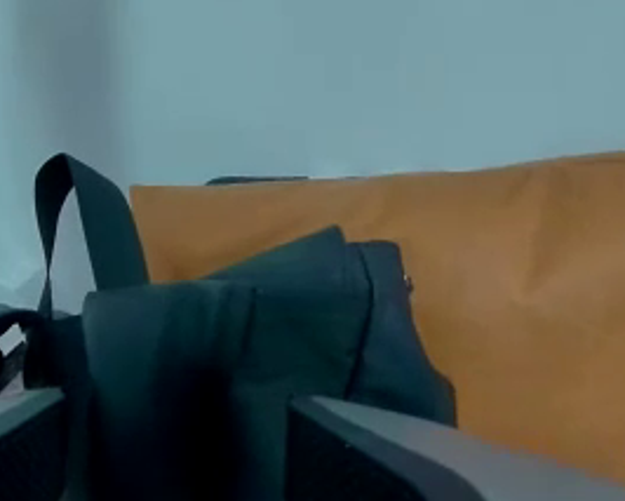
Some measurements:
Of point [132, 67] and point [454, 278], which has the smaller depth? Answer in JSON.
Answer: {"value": "point [454, 278]"}
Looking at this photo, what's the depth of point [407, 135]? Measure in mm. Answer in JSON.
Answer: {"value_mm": 363}
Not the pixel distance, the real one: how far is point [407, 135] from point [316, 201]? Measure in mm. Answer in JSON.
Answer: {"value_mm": 144}
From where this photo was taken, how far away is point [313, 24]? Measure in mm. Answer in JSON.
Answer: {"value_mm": 320}
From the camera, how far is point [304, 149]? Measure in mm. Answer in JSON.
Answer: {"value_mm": 401}
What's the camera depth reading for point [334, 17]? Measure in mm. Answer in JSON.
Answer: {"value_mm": 312}
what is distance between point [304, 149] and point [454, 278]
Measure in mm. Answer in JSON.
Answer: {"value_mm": 227}
